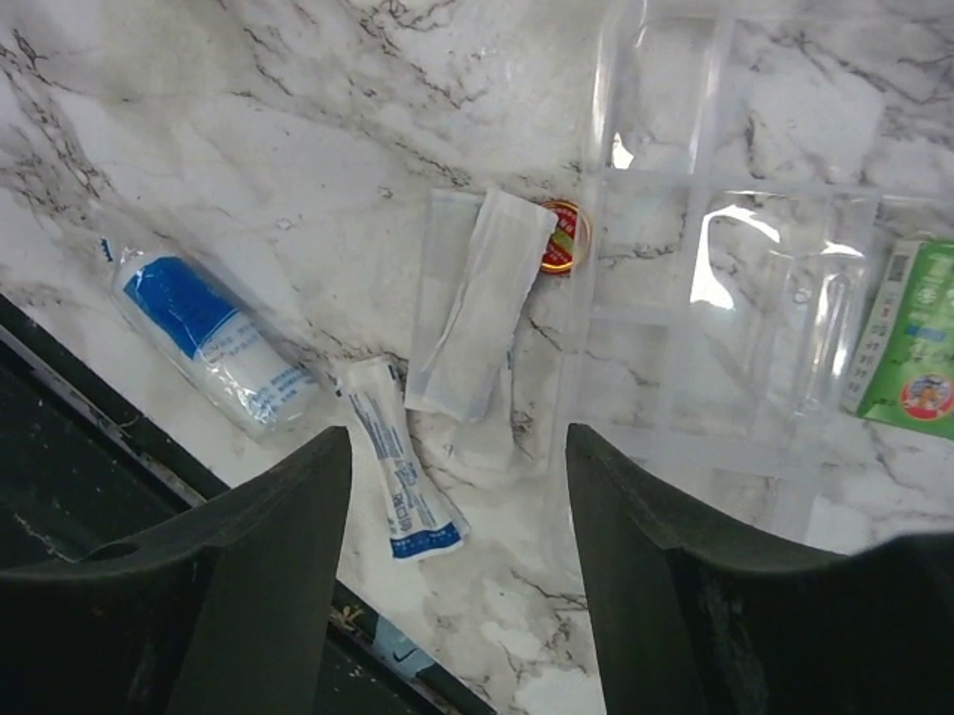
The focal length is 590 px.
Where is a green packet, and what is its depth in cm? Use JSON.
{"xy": [913, 343], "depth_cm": 17.6}
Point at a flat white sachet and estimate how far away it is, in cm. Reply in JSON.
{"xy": [477, 306], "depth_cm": 21.0}
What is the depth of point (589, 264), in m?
0.211
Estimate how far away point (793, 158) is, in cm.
19.0
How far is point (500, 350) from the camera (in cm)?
21.3
